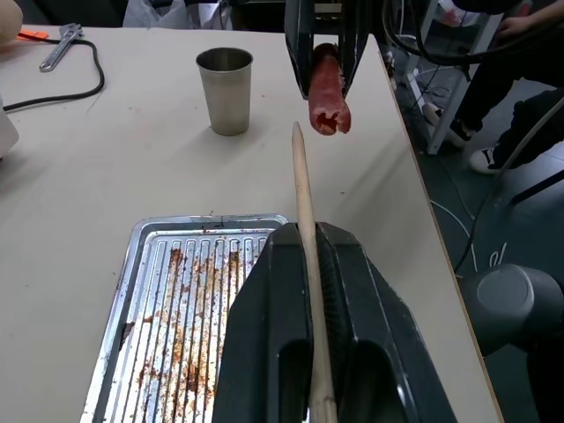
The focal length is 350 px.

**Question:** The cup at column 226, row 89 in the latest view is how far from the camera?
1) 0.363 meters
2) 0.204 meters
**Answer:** 1

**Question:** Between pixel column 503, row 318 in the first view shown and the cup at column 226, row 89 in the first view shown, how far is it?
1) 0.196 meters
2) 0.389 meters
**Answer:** 2

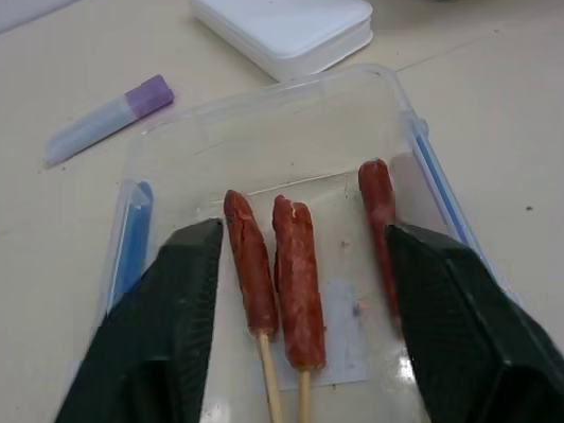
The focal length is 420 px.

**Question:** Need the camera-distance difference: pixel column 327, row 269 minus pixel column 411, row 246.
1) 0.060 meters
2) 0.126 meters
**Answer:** 2

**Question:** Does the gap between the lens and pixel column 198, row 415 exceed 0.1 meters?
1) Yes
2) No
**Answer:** 2

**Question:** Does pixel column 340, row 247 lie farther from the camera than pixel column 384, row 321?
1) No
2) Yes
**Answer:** 2

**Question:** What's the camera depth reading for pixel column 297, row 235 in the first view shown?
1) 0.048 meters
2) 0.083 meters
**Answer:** 2

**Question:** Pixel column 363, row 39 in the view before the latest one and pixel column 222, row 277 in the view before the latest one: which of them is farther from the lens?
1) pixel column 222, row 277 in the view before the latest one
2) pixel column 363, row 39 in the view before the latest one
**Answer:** 1

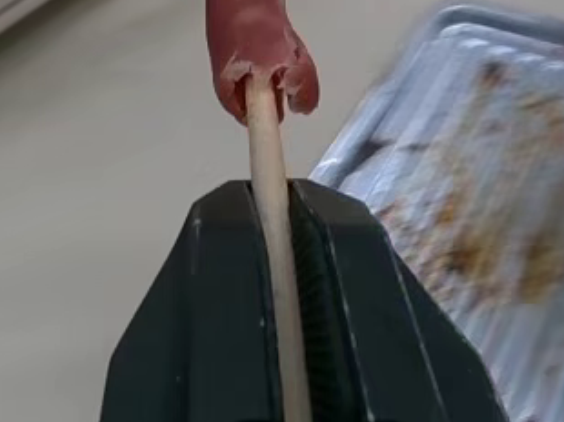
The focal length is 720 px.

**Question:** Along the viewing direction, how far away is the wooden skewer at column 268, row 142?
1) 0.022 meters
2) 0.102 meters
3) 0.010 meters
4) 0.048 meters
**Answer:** 2

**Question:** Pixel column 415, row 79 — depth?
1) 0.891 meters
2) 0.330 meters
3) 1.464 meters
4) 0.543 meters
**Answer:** 2

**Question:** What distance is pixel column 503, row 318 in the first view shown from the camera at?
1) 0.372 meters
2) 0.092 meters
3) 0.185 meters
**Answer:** 1

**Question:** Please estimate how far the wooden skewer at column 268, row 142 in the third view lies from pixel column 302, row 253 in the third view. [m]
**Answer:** 0.026 meters

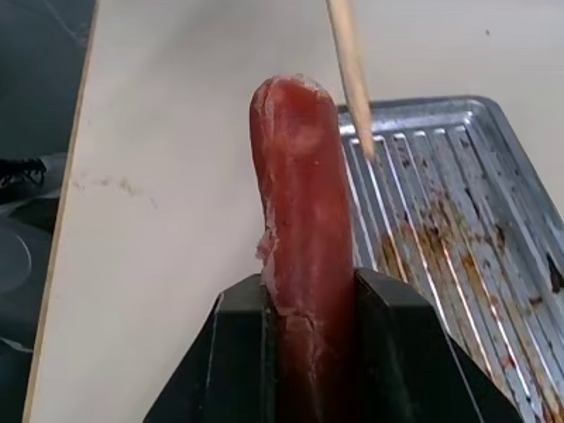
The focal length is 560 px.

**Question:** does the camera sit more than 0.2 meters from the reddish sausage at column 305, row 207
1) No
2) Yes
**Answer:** 1

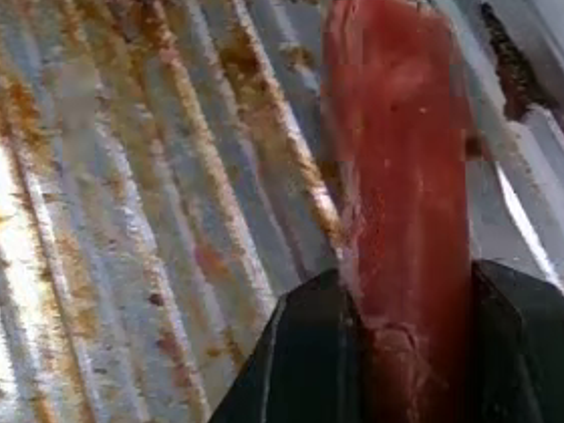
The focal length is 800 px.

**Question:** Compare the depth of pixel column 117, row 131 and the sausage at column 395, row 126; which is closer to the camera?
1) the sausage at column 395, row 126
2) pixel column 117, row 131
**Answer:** 1

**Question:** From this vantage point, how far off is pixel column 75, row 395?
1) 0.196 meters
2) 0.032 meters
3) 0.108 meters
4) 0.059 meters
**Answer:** 3

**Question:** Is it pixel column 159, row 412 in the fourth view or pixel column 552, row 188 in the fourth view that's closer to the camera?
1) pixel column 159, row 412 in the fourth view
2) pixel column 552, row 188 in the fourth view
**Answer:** 1

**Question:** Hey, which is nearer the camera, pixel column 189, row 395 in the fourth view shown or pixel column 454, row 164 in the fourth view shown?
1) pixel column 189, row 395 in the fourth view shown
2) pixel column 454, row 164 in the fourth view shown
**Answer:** 1

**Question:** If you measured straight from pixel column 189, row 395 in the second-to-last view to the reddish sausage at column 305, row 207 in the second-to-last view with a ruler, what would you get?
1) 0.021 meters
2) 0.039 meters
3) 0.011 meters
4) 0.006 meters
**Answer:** 2

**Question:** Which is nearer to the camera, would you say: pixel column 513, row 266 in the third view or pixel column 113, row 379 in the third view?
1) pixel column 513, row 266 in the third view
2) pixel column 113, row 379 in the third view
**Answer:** 2

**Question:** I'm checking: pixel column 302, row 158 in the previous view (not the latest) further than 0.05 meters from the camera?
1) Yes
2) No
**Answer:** 1

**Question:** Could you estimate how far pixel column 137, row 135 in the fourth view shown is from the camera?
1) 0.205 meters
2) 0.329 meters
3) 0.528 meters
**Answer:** 2

